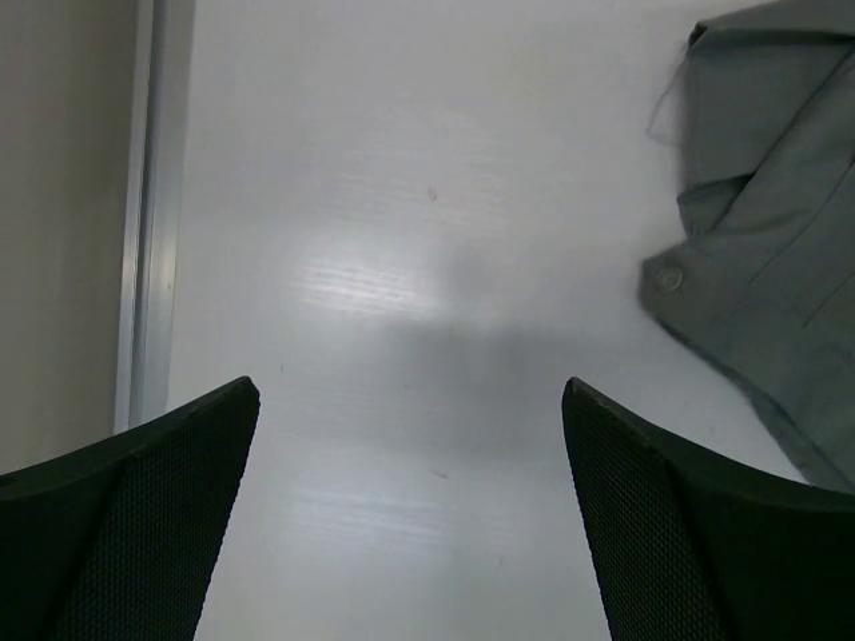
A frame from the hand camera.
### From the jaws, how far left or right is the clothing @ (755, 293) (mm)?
Right 181 mm.

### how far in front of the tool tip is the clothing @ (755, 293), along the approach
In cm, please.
Around 11.1 cm.

